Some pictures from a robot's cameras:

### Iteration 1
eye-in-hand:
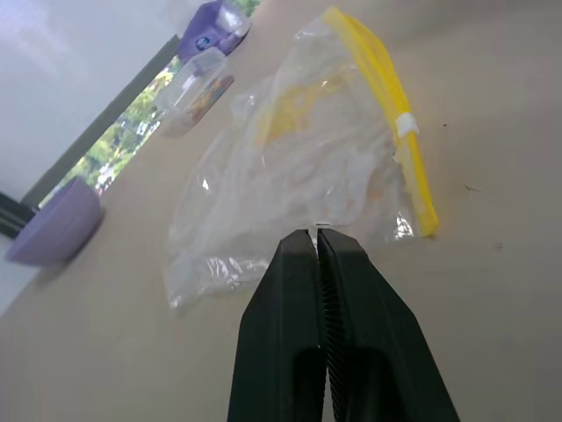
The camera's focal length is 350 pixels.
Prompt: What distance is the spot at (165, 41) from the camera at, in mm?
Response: Depth: 713 millimetres.


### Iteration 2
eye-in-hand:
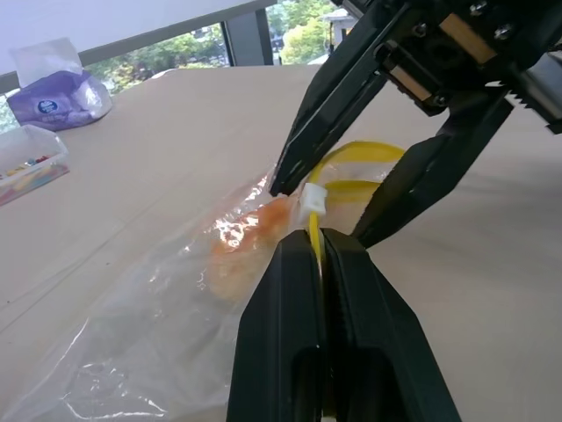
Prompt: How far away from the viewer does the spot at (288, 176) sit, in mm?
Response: It's about 125 millimetres away.

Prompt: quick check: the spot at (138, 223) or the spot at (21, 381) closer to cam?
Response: the spot at (21, 381)

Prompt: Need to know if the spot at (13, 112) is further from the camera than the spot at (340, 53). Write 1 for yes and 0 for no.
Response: 1

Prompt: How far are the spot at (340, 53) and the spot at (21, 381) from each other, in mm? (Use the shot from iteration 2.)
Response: Around 212 millimetres.

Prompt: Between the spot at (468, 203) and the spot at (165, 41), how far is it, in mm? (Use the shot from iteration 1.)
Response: That's roughly 759 millimetres.

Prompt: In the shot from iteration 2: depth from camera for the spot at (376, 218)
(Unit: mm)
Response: Somewhere near 117 millimetres.

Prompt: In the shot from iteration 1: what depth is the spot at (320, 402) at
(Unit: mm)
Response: 63 millimetres or so.

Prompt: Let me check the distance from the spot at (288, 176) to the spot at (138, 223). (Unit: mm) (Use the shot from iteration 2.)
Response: They're about 188 millimetres apart.

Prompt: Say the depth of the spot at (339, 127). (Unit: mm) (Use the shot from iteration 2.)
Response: 119 millimetres, roughly.

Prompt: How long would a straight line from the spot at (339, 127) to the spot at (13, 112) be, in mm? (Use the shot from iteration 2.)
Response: My estimate is 503 millimetres.

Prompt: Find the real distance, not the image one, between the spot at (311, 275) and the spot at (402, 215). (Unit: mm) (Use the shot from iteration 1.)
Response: Approximately 64 millimetres.

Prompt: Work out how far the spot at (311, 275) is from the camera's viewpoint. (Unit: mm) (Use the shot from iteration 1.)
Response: Its depth is about 72 millimetres.

